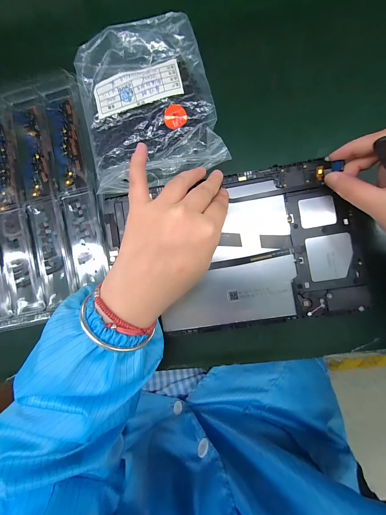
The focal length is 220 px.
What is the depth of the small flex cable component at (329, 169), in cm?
19.8
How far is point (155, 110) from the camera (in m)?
0.227
